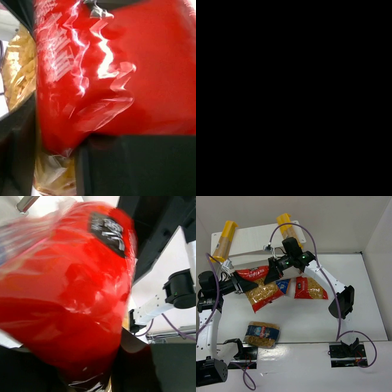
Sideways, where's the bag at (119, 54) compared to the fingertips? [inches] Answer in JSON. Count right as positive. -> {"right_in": 0.9}
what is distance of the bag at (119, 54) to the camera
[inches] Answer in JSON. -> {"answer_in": 3.0}
